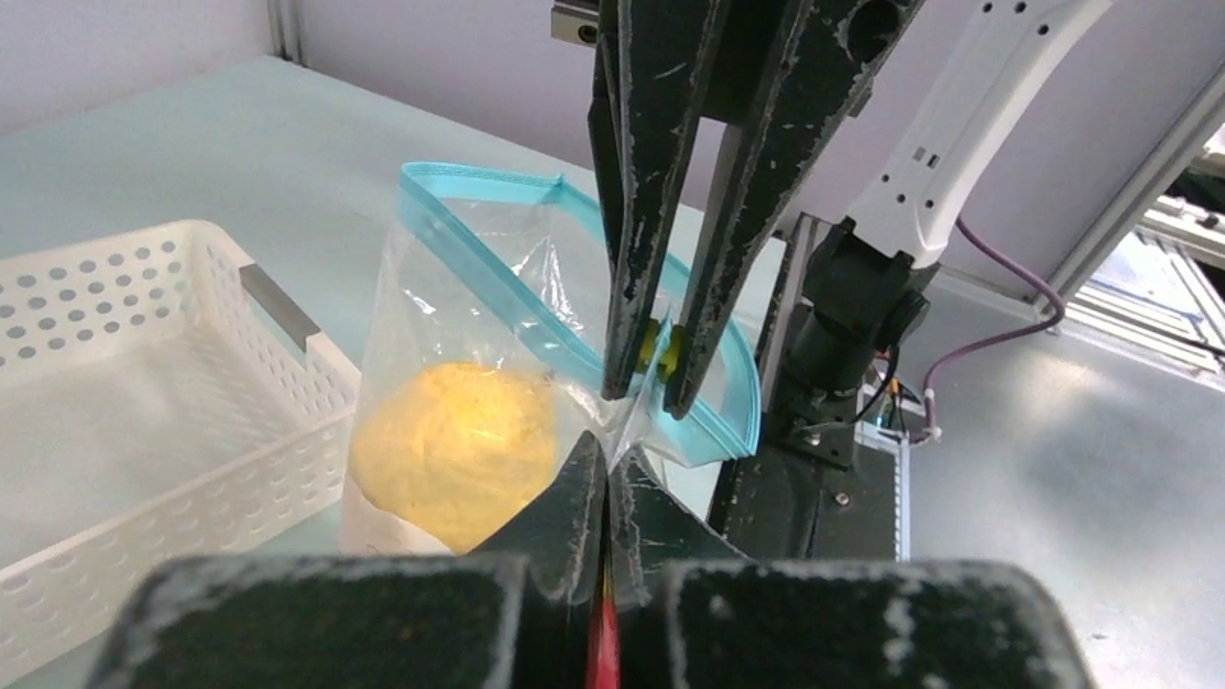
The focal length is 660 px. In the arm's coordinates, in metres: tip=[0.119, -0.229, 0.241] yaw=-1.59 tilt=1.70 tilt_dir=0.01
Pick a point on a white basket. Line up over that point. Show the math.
White basket: at (158, 425)
Spot straight below the gripper: (609, 448)
Offset right in the image: about -0.239 m
Offset up in the image: about 0.174 m
Image right, in the arm's axes = (cos(yaw), sin(yaw)) = (cos(-1.59), sin(-1.59)) = (-0.019, -1.000)
Image up, in the arm's axes = (-sin(yaw), cos(yaw)) = (1.000, -0.019)
Move = offset right * image right + offset up * image up = -0.239 * (-0.019, -1.000) + 0.174 * (1.000, -0.019) = (0.179, 0.236) m
New position = tip + move = (0.119, -0.229) + (0.179, 0.236) = (0.298, 0.007) m
Length of the move = sqrt(0.179^2 + 0.236^2) = 0.296 m
Already lined up (within 0.02 m)? 0.296 >= 0.02, so no
